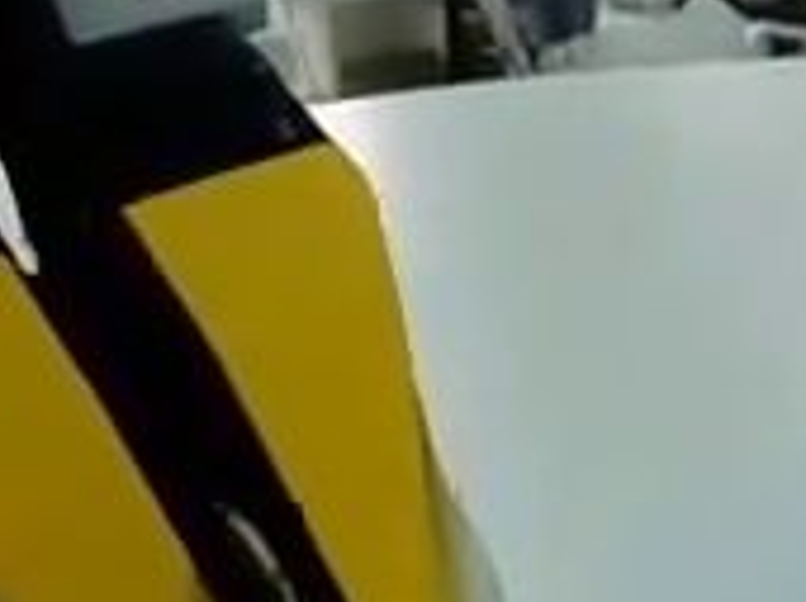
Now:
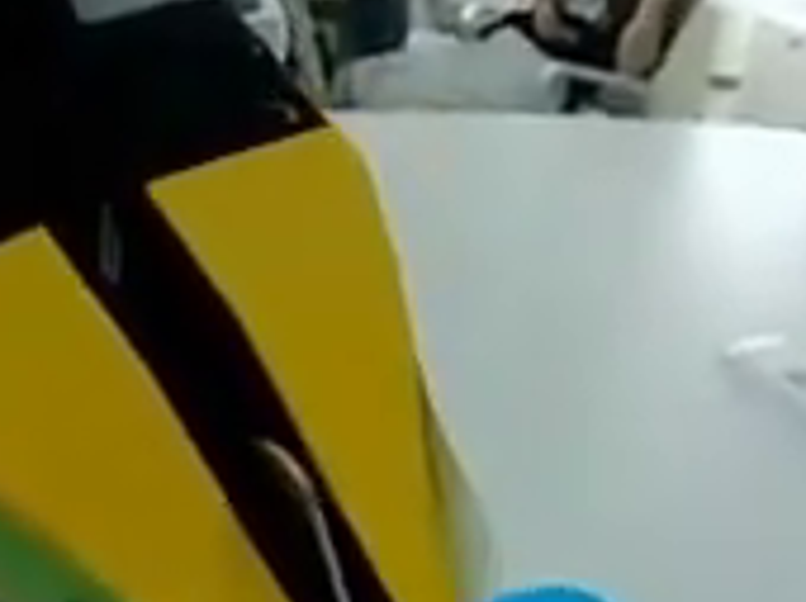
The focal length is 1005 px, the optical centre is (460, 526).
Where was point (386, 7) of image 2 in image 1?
out of view
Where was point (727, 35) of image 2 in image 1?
out of view
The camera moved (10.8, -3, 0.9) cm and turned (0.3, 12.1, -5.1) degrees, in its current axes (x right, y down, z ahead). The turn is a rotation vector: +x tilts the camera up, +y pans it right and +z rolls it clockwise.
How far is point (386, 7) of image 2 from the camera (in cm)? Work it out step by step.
In image 1: out of view, so can't triangulate
Depth by eye ≈ 221.7 cm
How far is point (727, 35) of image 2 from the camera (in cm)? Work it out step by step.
In image 1: out of view, so can't triangulate
Depth by eye ≈ 325.0 cm
